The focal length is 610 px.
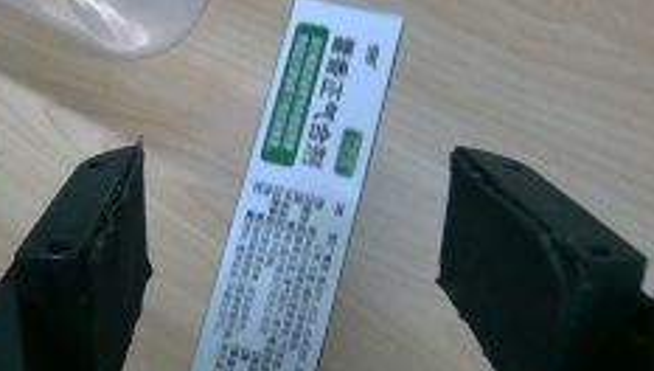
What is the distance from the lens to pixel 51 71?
23.5cm

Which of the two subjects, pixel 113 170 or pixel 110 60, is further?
pixel 110 60

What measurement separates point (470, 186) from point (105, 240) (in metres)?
0.055

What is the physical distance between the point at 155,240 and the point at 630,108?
19.1 cm

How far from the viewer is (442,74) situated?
0.248 m

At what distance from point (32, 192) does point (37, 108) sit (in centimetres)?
3.4

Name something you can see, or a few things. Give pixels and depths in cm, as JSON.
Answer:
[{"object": "white-and-green box", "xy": [301, 237], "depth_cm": 14.0}]

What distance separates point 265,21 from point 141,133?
68mm

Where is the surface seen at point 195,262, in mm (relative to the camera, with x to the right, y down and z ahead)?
(-51, 29, 230)

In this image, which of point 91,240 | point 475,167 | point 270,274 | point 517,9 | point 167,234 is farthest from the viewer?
point 517,9

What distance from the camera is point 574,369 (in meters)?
0.077

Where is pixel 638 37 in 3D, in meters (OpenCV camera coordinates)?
(0.122, -0.059, 0.257)

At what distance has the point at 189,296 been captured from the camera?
0.228 m

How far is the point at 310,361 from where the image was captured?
13.7 cm

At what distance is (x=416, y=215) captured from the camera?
0.240 metres

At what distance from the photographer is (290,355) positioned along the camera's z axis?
0.448 ft

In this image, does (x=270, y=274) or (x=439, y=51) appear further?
(x=439, y=51)

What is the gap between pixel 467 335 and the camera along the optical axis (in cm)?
23.5
